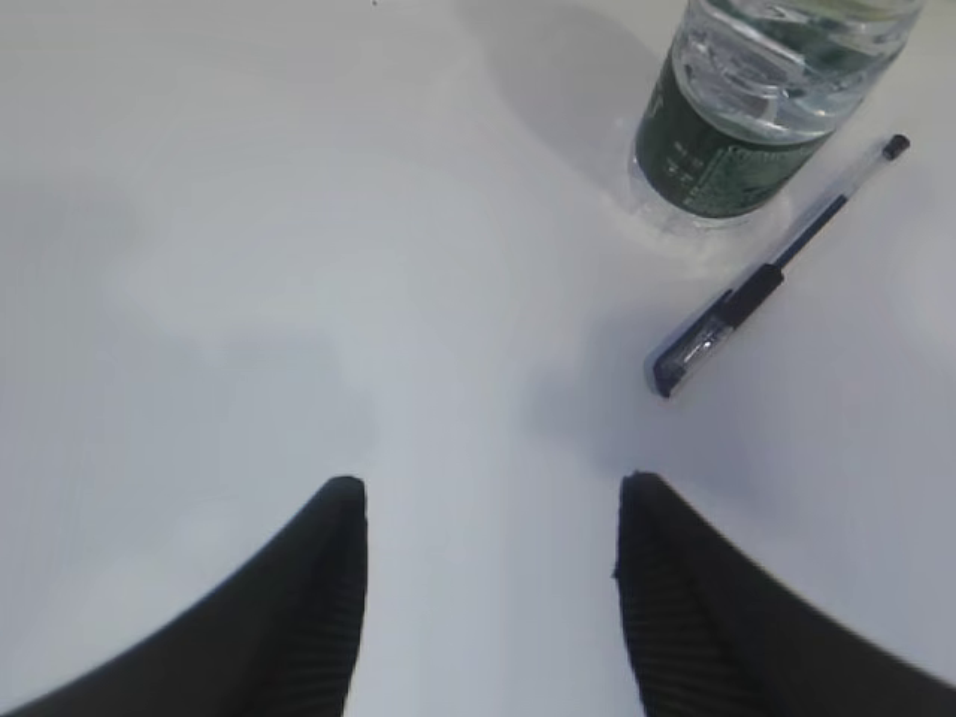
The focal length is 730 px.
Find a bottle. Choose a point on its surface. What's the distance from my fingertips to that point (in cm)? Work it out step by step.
Where the fingertips would meet: pixel (492, 527), depth ≈ 12.0 cm
Bottle: pixel (762, 75), depth ≈ 20.9 cm
Forward = object depth - fingertip depth = 20.9 - 12.0 = 8.9 cm
Right of the fingertips ≈ 7.8 cm
Down from the fingertips ≈ -10.5 cm
Total distance = √(forward² + right² + down²) = √(8.9² + 7.8² + (-10.5)²) = 15.8 cm
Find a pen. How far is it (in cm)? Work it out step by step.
Pixel: (732, 309)
Edges: (654, 386), (904, 136)
Apparent size = √((904 - 654)² + (386 - 136)²) = 354 px
Physical size ≈ 15.2 cm
Distance from the camera = focal length · physical size / apparent size = 730 · 15.2 / 354 = 31.3 cm
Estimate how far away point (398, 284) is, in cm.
30.0
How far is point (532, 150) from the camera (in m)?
0.314
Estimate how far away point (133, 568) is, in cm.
27.4
